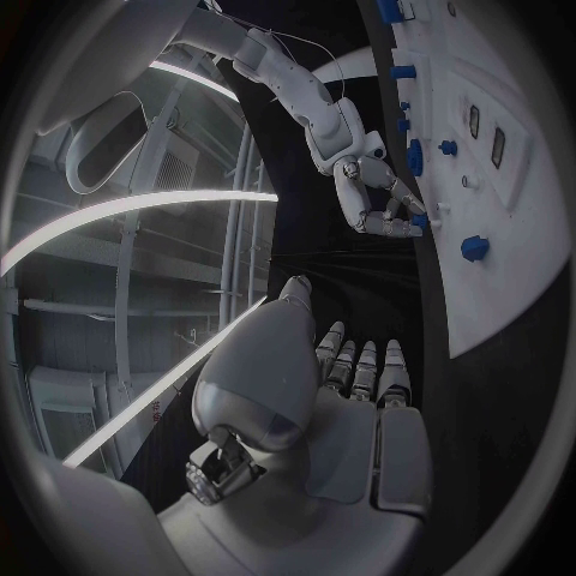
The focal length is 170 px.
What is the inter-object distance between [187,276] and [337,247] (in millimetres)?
1834

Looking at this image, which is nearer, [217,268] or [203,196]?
[203,196]

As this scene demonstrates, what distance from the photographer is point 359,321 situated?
81.1cm

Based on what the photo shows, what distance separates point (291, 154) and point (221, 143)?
1.791 m

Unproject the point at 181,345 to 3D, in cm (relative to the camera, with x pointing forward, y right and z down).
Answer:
(202.8, -156.7, 64.4)

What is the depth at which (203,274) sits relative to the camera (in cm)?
203.4

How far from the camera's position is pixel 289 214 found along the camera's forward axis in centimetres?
159.0

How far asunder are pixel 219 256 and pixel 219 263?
8.5 cm

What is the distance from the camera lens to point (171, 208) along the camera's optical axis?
69.55 inches

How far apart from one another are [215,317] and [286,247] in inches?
55.88

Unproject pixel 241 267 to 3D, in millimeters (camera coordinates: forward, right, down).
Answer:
(2252, -679, -256)

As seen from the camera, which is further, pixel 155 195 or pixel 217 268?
pixel 217 268

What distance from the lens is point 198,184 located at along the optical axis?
2203mm

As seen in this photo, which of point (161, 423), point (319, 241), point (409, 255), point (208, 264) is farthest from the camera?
point (208, 264)

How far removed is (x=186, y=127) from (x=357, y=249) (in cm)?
291.4

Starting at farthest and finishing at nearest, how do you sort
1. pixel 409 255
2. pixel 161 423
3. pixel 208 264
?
pixel 208 264, pixel 409 255, pixel 161 423

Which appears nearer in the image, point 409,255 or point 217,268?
point 409,255

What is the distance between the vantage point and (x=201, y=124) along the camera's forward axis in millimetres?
1932

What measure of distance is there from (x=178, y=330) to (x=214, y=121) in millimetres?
2761

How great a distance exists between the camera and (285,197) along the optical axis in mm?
1739

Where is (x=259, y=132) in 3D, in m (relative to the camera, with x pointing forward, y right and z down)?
(1.276, -0.286, -1.193)

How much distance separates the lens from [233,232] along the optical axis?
2092 millimetres

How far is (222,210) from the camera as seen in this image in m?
2.260
